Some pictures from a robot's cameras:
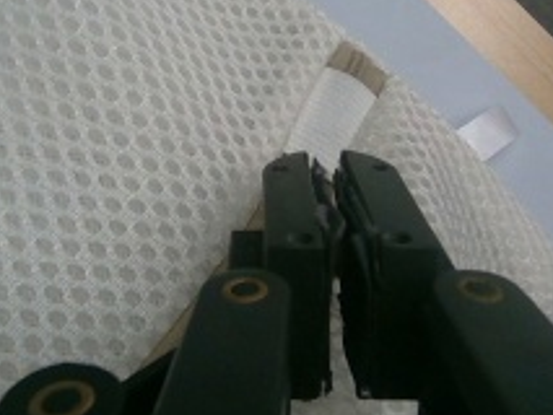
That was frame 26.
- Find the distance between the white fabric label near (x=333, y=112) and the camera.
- about 4.3 in
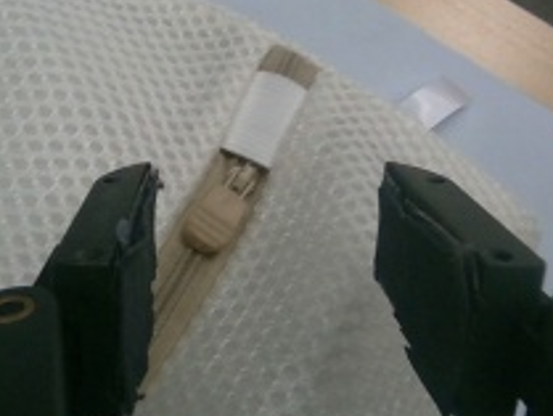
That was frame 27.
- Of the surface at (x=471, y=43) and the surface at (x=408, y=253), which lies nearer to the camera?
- the surface at (x=408, y=253)
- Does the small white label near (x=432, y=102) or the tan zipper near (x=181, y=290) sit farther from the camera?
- the small white label
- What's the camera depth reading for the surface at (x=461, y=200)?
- about 3.5 in
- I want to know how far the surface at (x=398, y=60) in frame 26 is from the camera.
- about 5.8 in
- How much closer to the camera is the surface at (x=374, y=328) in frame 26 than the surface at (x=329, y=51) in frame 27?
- 3.5 in
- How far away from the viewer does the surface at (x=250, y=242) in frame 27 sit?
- about 5.0 in
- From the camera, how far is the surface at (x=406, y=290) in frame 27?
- about 3.6 in
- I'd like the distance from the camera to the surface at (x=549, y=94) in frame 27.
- about 8.4 in
